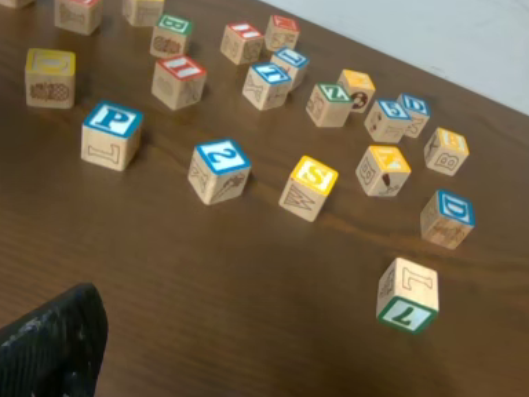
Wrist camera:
How far apart sideways are the gripper tips and the yellow-faced cube @ x=313, y=178, and in what direction in centimetres?

0.6 cm to the left

How much reach is still needed along the approach axis to get level with the yellow-faced cube @ x=313, y=178 in centimetres?

Around 21.0 cm

What's the fingertip-to-target distance if the target is the pale-sided cube @ x=221, y=164 in centimetres?

Around 21.4 cm

